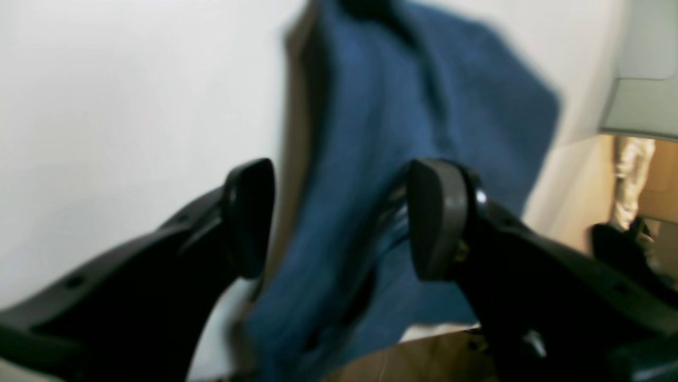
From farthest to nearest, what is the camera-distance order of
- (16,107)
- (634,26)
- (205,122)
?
(634,26)
(205,122)
(16,107)

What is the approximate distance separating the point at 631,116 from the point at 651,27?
0.155 metres

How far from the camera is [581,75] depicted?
0.383 metres

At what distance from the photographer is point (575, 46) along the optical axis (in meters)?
0.350

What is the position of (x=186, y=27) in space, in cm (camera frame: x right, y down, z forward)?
(-6.0, -6.3, 10.8)

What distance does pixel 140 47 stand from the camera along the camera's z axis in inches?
4.00

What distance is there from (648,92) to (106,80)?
2.332 feet

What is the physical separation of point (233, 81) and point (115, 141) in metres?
0.050

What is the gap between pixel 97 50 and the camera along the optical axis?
0.095m

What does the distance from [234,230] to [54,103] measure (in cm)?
7.6

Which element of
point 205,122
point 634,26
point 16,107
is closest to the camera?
point 16,107

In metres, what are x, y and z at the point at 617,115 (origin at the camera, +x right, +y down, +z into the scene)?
(0.475, -0.137, 0.494)

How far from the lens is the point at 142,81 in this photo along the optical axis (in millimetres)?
104

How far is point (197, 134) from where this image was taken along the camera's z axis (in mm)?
118

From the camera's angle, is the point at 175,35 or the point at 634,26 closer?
the point at 175,35

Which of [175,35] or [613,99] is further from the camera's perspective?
[613,99]

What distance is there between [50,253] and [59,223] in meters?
0.011

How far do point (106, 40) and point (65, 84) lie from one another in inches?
0.77

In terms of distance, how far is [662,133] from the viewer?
1.497ft

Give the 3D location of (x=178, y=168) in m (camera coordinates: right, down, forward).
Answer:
(-0.067, -0.010, 0.117)

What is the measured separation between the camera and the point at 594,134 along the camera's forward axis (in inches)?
18.77

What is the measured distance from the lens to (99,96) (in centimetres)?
9.8
